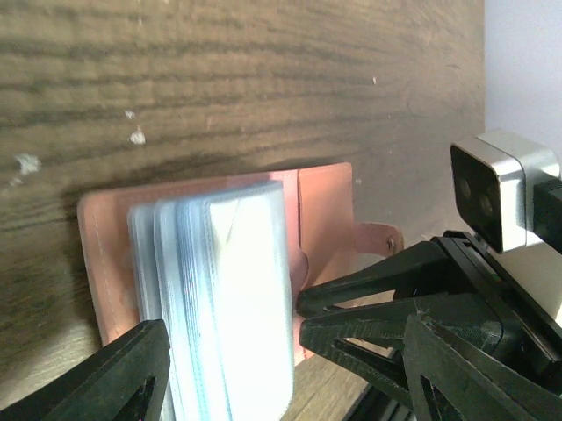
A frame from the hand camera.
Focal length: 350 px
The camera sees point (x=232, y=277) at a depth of 11.9 cm.
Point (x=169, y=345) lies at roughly 9.4 cm from the camera.
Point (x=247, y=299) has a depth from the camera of 12.6 cm.
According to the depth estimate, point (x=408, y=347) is 8.9 cm from the camera.
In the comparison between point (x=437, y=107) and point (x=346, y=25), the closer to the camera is point (x=346, y=25).
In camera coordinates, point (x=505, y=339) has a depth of 13.5 cm.
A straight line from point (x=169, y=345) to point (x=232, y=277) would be 3.2 cm long.
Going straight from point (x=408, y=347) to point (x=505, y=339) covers 7.4 cm.
